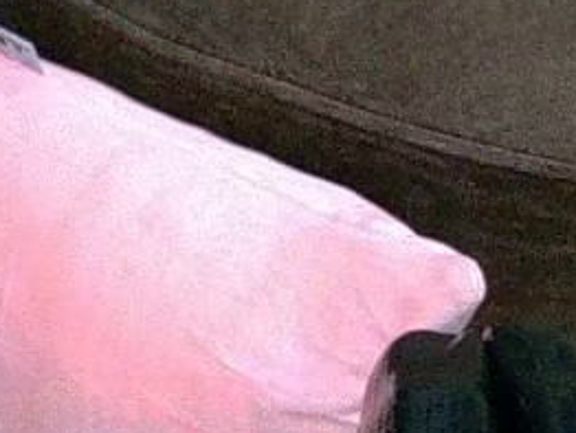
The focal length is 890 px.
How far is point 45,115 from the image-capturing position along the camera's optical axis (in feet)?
1.06

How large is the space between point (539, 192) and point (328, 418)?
0.370ft

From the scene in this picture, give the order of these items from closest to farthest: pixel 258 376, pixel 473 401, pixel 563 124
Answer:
pixel 473 401 < pixel 258 376 < pixel 563 124

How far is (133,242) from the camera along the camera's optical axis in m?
0.28

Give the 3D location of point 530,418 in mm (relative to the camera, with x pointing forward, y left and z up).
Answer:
(70, -20, -16)

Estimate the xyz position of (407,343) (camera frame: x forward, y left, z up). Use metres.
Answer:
(0.082, -0.011, -0.012)

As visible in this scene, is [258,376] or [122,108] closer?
[258,376]

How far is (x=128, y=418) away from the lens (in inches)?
10.75

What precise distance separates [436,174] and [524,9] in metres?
0.06

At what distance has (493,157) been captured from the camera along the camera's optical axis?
0.987 feet

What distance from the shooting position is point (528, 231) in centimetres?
32.0

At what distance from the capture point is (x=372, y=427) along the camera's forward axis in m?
0.07

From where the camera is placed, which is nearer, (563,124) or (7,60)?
(563,124)

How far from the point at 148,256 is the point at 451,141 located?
10.7cm

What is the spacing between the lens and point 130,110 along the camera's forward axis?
32.4 cm

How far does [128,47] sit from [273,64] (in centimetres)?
6.1

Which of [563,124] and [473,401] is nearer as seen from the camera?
[473,401]

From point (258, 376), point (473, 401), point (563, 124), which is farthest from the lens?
point (563, 124)

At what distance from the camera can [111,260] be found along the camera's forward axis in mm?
284

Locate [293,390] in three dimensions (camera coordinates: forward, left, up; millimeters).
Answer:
(256, -2, -50)

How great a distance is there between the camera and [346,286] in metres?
0.26

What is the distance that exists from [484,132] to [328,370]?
0.10 meters
